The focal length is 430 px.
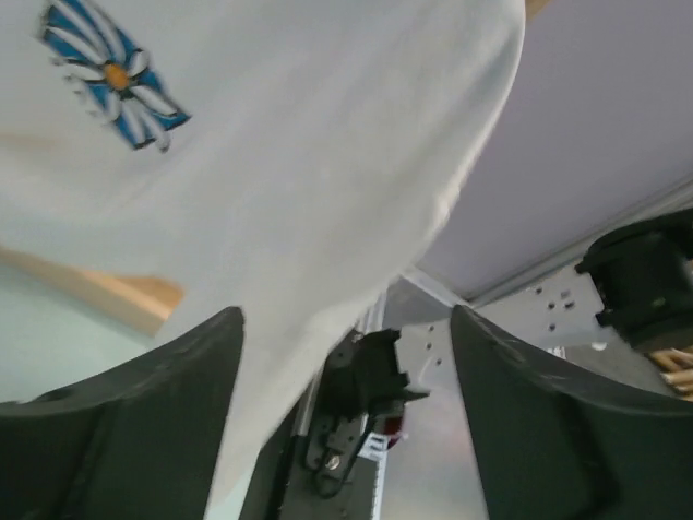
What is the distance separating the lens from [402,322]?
69.1 cm

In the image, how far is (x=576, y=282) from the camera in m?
0.354

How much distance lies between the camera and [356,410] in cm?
50.7

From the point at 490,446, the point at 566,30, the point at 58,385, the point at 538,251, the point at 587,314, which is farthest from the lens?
the point at 538,251

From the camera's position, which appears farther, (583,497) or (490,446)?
(490,446)

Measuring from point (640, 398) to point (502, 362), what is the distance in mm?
31

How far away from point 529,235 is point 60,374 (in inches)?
26.22

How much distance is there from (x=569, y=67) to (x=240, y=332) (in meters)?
0.536

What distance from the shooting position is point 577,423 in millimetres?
66

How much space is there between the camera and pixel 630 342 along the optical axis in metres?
0.324

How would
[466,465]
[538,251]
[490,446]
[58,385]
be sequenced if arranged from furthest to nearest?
1. [538,251]
2. [466,465]
3. [58,385]
4. [490,446]

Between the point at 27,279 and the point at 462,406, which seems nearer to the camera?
the point at 27,279

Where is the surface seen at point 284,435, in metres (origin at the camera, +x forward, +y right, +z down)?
(0.493, -0.072, 0.204)

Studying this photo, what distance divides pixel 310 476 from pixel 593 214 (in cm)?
55.6

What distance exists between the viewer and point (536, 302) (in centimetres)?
37.4

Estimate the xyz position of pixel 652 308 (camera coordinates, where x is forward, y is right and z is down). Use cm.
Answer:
(31.2, 22.8, 3.6)

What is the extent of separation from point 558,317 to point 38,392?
0.458 m

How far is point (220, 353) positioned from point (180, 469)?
0.035 metres

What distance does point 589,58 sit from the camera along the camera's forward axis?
0.496 meters

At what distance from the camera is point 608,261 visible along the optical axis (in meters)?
0.343

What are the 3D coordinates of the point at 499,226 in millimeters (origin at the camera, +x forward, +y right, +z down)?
(702, 253, -55)

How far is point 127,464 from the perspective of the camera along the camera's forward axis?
0.072 meters

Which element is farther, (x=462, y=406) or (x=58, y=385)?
(x=462, y=406)
